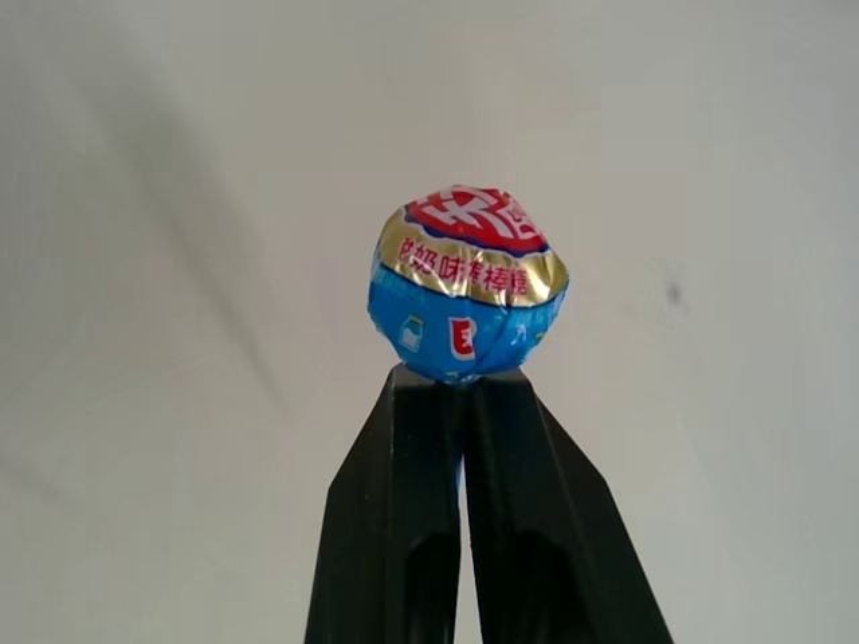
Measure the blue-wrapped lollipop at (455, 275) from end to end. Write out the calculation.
Actual span ≈ 3.2 cm
Opposite edges: (403, 207), (521, 361)
Apparent span = √((521 − 403)² + (361 − 207)²) = 194 px
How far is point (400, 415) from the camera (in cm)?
7.7
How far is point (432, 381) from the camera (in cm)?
8.3
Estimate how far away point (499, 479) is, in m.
0.066
